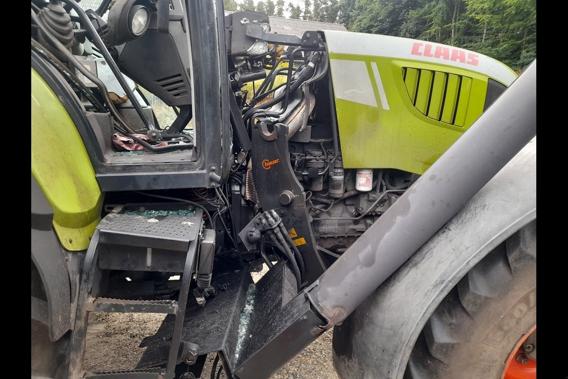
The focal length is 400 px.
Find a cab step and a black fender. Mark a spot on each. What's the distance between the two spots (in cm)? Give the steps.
Cab step: at (131, 306), depth ≈ 163.4 cm
Black fender: at (49, 267), depth ≈ 152.7 cm
Offset across the image ≈ 32.3 cm
Depth offset = 163.4 − 152.7 = 10.7 cm
Distance = √(offset across the image² + depth offset²) = √(32.3² + 10.7²) = 34.0 cm
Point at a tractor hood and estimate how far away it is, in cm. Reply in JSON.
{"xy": [407, 97], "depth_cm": 252.6}
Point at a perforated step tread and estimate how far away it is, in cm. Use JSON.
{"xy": [150, 230], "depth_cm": 172.8}
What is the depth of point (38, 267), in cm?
148.9
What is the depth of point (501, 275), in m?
1.452
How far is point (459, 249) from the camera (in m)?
1.454
